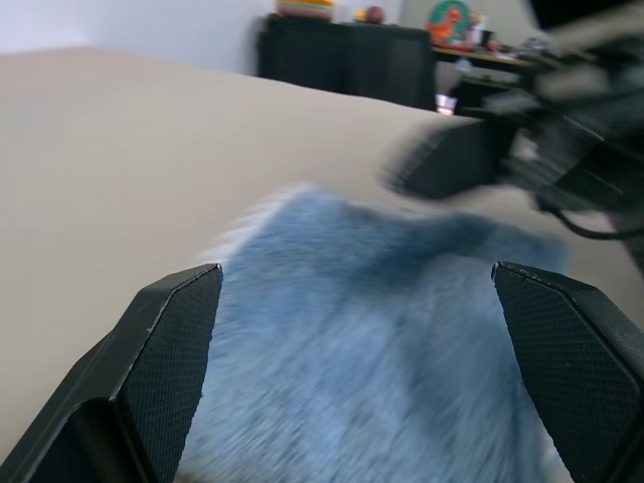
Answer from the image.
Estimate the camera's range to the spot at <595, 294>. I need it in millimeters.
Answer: 73
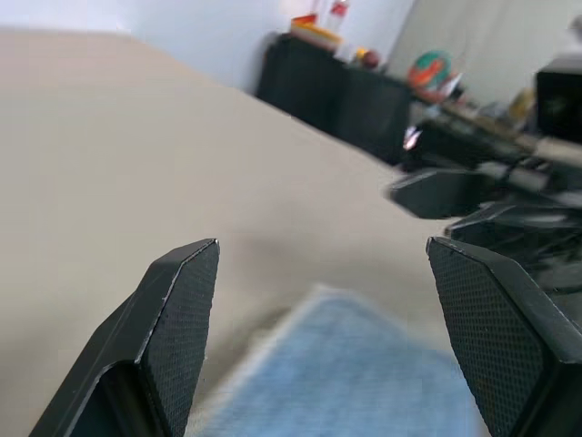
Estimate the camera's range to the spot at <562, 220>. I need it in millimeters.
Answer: 172
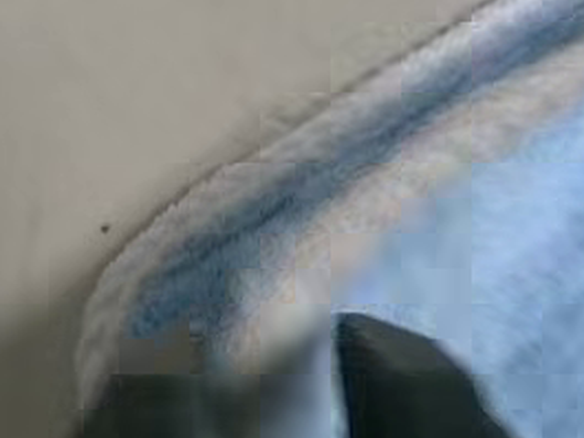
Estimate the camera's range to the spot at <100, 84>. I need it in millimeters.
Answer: 155
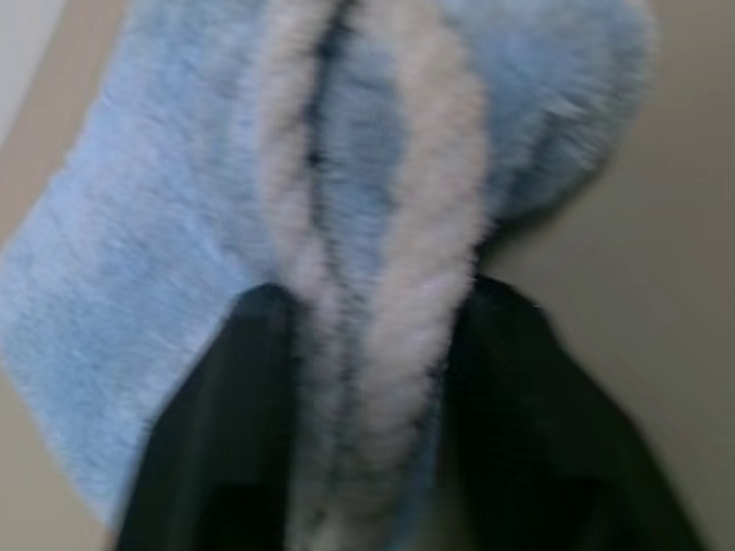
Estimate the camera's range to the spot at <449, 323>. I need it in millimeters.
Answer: 75
